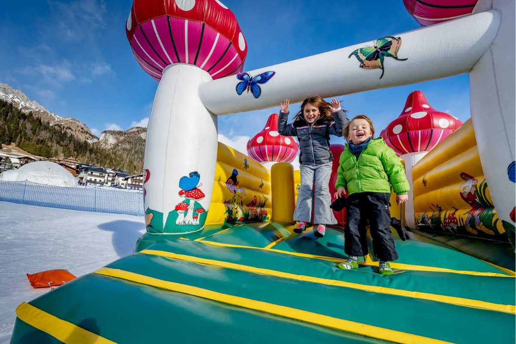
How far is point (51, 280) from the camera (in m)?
1.51
